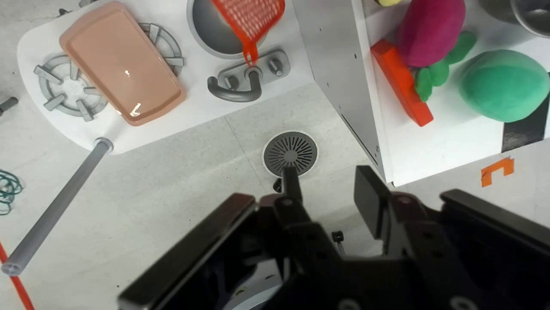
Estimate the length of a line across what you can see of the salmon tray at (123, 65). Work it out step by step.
Actual size ≈ 14.9 cm
Edges: (95, 86), (152, 44)
Size in pixels = √((152 − 95)² + (86 − 44)²) = 71 px
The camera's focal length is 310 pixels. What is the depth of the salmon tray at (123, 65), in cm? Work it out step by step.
Distance = focal length × actual size / size in pixels = 310 × 14.9 / 71 = 65.1 cm
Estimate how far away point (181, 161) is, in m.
1.309
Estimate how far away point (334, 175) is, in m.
1.392
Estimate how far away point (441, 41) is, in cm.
24.7
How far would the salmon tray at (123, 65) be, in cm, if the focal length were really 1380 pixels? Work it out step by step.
Distance = focal length × actual size / size in pixels = 1380 × 14.9 / 71 = 289.6 cm
